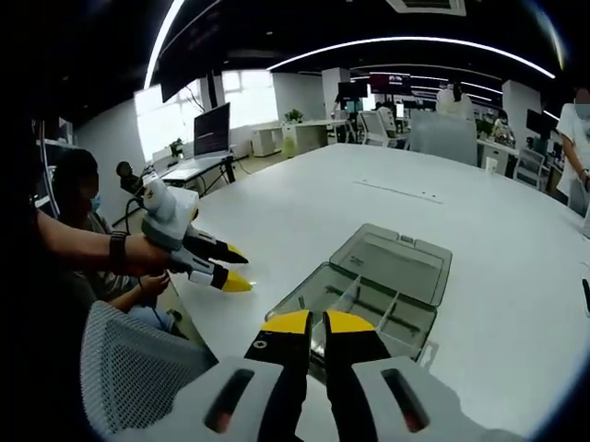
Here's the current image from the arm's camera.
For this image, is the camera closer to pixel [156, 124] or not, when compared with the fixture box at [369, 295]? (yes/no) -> no
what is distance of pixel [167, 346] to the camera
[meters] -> 0.14 m
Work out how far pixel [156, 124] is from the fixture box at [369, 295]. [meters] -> 4.76 m
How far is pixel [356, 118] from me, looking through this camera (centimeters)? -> 381 cm
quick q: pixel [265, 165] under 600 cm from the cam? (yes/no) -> yes
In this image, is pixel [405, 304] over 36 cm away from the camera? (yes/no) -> no
